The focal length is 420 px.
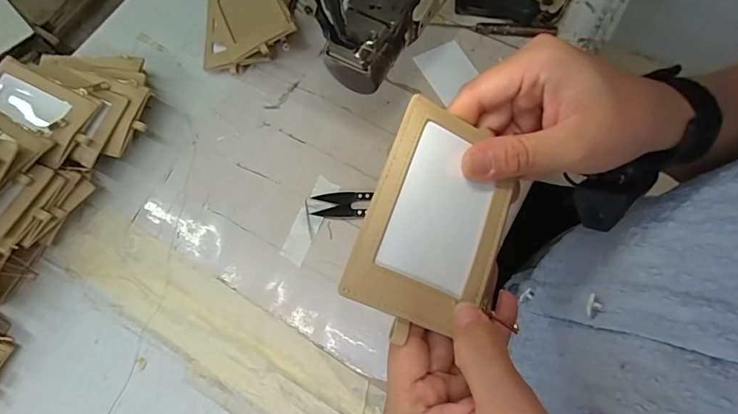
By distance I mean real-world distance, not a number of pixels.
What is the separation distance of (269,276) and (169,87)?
24.0 centimetres

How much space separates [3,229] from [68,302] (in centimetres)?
8.1

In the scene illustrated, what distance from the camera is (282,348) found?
1.198 feet

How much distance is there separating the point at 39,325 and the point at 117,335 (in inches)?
2.87

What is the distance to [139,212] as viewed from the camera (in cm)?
41.9

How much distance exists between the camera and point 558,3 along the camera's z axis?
455 mm

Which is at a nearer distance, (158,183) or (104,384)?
(104,384)

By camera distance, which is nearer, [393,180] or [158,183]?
[393,180]

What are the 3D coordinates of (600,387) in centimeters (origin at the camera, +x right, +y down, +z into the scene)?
(13.7, 10.7, 23.6)

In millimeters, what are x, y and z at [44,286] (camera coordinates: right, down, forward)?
(-298, 74, 402)

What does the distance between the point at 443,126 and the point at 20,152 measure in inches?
13.94

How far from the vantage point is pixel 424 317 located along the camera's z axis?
7.82 inches

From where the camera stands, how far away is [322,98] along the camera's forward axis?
17.50 inches

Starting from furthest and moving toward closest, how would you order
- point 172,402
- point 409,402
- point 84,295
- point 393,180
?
1. point 84,295
2. point 172,402
3. point 393,180
4. point 409,402

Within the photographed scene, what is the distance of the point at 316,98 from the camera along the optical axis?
0.445 m

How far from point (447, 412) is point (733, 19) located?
1.538m

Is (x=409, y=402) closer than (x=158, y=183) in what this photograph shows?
Yes

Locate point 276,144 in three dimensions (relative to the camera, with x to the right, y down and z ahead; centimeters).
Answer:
(-9.2, -6.2, 42.9)

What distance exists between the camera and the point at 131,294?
392 mm

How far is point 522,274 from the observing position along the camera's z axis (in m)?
0.459

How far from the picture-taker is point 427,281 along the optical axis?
0.668 ft

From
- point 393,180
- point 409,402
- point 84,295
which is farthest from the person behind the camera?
point 84,295

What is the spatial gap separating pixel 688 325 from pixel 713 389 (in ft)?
0.107
